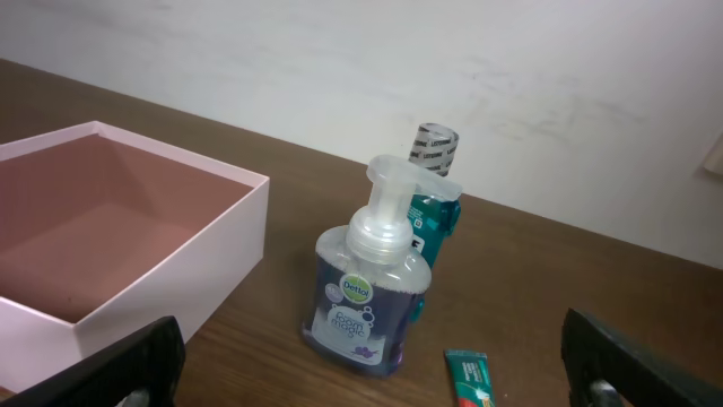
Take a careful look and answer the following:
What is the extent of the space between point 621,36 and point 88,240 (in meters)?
0.68

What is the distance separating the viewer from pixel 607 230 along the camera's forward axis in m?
0.60

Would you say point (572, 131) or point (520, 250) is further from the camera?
point (572, 131)

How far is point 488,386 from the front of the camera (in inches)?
10.87

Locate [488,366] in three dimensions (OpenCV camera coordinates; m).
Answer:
(0.112, 0.141, 0.312)

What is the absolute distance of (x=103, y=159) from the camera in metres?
0.37

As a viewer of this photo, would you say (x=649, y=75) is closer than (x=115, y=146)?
No

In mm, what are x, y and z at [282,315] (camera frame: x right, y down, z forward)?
(-65, 98, 314)

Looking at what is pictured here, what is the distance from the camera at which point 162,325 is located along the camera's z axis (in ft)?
0.28

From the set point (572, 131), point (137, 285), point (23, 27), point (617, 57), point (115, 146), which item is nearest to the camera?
point (137, 285)

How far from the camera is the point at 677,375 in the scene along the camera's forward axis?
63mm

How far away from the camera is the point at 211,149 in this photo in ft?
1.87

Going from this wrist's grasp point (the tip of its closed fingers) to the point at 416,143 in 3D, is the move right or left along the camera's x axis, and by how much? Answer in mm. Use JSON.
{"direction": "right", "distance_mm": 43}

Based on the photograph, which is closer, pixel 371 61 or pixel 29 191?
pixel 29 191

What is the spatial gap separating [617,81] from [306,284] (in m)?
0.51

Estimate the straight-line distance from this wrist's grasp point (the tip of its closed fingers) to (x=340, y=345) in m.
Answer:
0.19

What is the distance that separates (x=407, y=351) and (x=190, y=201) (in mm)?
250

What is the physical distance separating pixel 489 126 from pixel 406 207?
40.4 cm

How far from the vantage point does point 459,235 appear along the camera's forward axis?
0.50 m

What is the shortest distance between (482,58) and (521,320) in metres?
0.37

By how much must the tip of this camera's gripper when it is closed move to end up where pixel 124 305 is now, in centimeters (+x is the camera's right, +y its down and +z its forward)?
(-12.7, 2.2, 10.4)

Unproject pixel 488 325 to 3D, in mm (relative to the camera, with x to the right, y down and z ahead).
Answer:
(128, 121, 359)

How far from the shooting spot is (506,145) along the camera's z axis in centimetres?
58.1

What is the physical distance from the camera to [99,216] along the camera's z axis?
376 mm

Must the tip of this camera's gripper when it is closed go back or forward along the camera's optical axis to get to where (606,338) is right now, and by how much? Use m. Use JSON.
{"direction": "back", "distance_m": 0.017}

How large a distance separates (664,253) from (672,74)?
286 millimetres

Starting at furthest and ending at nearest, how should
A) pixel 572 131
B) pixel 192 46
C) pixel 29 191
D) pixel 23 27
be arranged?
pixel 23 27
pixel 192 46
pixel 572 131
pixel 29 191
